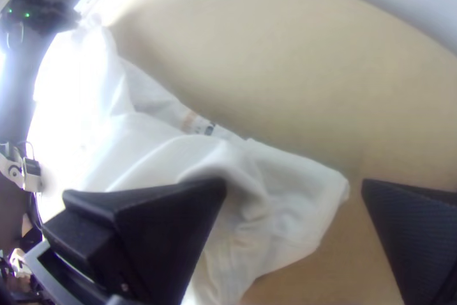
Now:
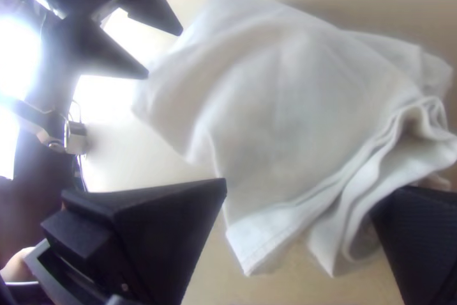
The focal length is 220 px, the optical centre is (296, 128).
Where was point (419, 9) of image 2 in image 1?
[337, 100]
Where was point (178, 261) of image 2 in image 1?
on the gripper
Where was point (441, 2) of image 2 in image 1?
[368, 86]
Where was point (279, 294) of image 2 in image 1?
out of view
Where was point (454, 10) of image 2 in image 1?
[384, 96]
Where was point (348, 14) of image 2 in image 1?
[255, 107]
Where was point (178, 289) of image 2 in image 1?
on the gripper
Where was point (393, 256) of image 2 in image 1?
on the gripper
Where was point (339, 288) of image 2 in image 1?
out of view
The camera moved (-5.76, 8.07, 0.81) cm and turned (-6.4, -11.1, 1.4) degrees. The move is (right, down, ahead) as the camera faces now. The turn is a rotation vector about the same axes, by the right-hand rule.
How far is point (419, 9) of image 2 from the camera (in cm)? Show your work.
Same point in image 1: (337, 100)
Lens distortion: too large to triangulate
Estimated depth ≈ 19.3 cm
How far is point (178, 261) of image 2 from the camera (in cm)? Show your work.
Same point in image 1: it moves with the camera, so can't triangulate
Estimated depth ≈ 6.1 cm
